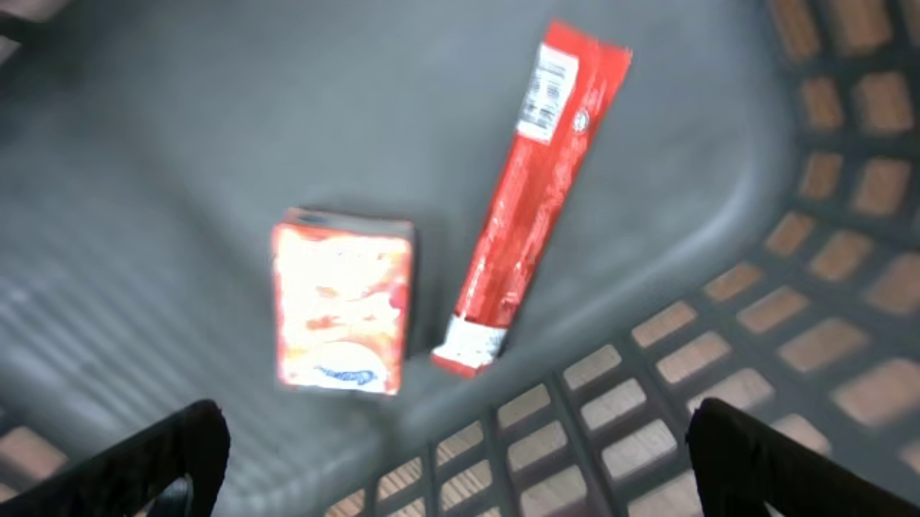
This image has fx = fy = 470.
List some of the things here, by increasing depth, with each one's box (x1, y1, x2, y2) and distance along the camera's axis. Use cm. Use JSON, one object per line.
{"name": "red stick packet", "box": [433, 22, 631, 376], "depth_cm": 18.2}
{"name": "red stick packet", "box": [273, 208, 414, 395], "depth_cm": 18.7}

